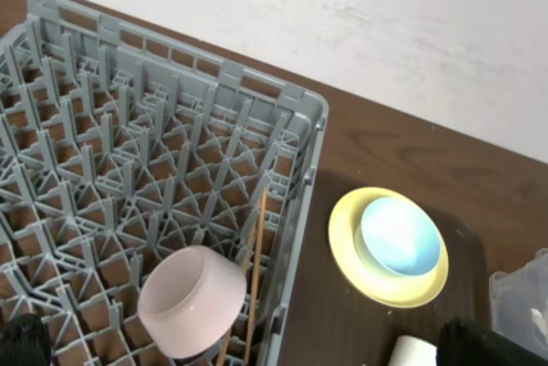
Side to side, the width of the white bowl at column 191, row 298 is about 107 mm.
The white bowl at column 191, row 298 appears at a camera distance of 394 mm.
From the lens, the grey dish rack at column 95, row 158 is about 578 mm away.
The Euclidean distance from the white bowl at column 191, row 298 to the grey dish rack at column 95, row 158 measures 281 mm.
